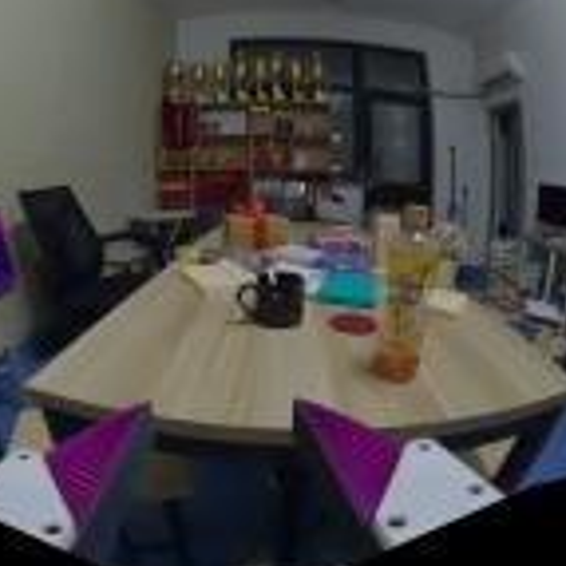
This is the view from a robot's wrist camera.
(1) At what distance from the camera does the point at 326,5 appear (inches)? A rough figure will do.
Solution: 113
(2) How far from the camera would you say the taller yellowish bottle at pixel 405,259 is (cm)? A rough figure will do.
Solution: 40
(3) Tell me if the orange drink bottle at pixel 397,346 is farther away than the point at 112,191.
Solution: No
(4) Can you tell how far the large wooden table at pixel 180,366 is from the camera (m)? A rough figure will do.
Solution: 0.44
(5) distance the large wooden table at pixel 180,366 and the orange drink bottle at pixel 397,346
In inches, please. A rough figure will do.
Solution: 11
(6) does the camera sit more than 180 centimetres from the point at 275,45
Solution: Yes
